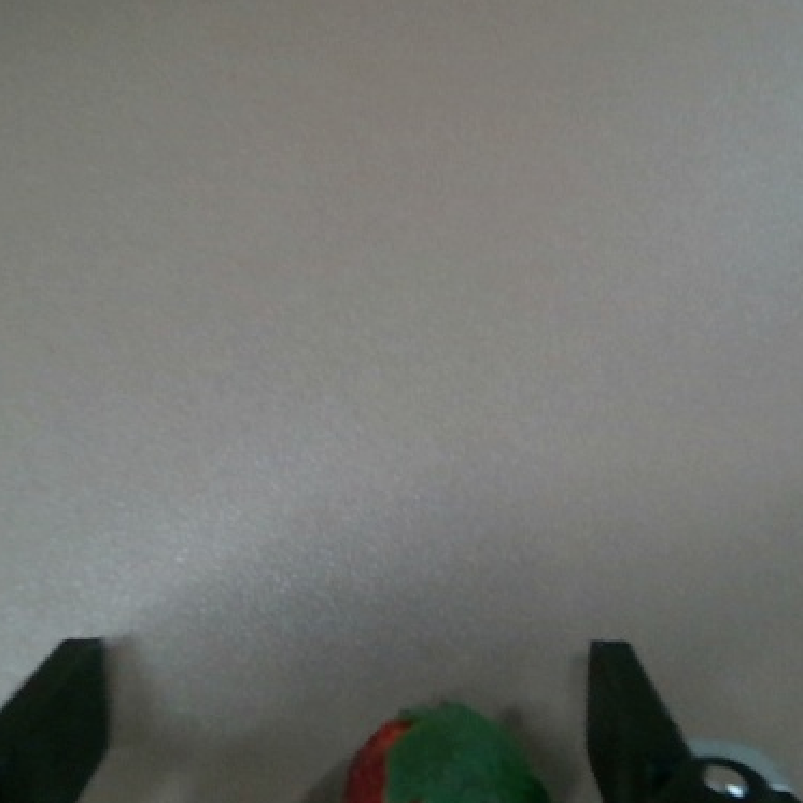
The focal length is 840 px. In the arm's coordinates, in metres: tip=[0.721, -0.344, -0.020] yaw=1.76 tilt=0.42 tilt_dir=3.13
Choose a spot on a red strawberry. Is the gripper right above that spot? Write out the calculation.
Red strawberry: at (442, 791)
Where the gripper would land: (348, 660)
Offset right in the image ≈ 0.015 m
Offset up in the image ≈ -0.019 m
Image right, in the arm's axes = (cos(yaw), sin(yaw)) = (cos(1.76), sin(1.76)) = (-0.188, 0.982)
Image up, in the arm's axes = (-sin(yaw), cos(yaw)) = (-0.982, -0.188)
Move = offset right × image right + offset up × image up = 0.015 × (-0.188, 0.982) + (-0.019) × (-0.982, -0.188) = (0.016, 0.018) m
Target = tip + move = (0.721, -0.344) + (0.016, 0.018) = (0.737, -0.326) m
Length of the move = √(0.016² + 0.018²) = 0.024 m
Lined up (within 0.02 m)? 0.024 ≥ 0.02, so no
